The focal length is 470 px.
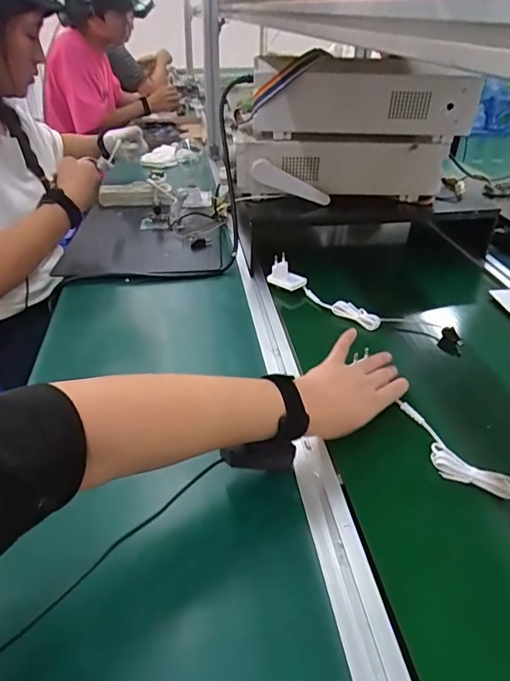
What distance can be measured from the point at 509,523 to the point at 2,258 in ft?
2.55

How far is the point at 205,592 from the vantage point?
412mm

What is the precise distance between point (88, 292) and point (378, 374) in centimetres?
51.1

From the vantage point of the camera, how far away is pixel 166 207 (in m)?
1.13

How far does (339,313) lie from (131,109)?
163.0cm

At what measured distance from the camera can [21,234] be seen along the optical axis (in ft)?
2.55

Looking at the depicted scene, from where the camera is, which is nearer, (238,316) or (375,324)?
(375,324)

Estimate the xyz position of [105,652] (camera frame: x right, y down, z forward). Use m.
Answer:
(-0.117, 0.245, 0.370)

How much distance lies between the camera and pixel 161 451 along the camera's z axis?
1.221 ft

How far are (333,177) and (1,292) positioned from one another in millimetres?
605

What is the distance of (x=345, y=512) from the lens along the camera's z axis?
0.45 m

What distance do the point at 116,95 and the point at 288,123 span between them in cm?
160.5

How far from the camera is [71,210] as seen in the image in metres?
0.79

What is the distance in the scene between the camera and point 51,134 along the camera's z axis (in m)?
1.31

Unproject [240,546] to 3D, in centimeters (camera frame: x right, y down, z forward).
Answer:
(-1.4, 18.8, 43.2)

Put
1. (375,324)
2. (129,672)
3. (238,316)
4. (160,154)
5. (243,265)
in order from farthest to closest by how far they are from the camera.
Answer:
1. (160,154)
2. (243,265)
3. (238,316)
4. (375,324)
5. (129,672)

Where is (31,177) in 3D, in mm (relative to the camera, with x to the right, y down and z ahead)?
(-491, -359, 1040)

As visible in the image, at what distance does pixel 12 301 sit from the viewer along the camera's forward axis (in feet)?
3.29

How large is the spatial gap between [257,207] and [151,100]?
1.41 meters

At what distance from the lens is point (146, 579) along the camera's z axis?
400mm

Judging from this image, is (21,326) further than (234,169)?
Yes

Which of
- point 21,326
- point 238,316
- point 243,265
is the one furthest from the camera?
point 21,326

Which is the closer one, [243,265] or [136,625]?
[136,625]
